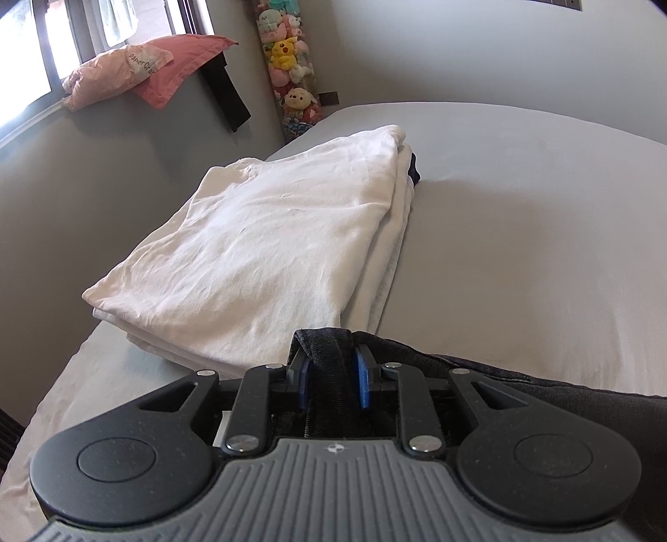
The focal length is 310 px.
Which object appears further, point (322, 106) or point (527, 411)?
point (322, 106)

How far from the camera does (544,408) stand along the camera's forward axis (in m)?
0.063

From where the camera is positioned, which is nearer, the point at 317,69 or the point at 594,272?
the point at 594,272

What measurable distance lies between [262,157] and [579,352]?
1.756 m

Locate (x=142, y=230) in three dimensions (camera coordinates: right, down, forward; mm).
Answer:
(-796, -191, 1095)

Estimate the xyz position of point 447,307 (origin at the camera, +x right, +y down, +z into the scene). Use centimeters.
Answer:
(10.7, 2.8, 27.8)

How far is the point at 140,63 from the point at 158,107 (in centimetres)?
19.8

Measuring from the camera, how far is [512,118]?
0.663m

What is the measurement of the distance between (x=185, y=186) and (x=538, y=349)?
4.650 feet

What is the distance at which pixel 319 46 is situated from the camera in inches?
57.58

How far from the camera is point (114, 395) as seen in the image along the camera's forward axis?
0.884 ft

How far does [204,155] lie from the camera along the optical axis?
1.300 meters

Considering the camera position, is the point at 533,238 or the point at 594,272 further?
the point at 533,238

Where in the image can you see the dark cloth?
(542, 383)

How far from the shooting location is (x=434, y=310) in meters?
0.279

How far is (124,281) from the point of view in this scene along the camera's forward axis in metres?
0.251

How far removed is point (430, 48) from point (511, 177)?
1.350m

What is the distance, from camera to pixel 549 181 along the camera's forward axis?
1.323 feet
